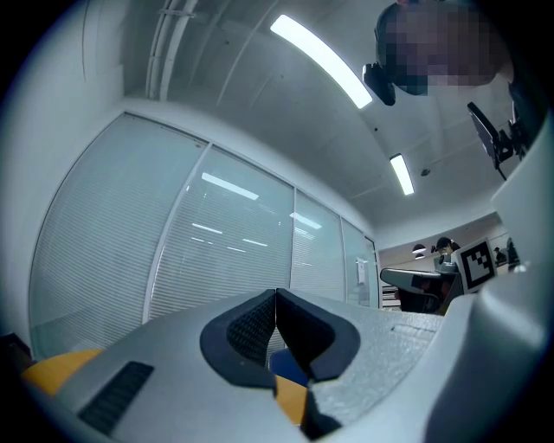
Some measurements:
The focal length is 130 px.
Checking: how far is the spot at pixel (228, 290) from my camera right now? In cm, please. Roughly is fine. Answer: 88 centimeters
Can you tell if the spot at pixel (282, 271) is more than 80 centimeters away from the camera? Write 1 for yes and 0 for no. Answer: 1
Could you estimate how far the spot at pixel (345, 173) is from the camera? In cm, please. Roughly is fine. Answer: 251 centimeters
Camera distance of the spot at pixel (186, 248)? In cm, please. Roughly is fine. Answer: 81 centimeters
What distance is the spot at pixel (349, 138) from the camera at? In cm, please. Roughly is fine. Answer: 197 centimeters
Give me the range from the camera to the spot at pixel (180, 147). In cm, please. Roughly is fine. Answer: 97 centimeters
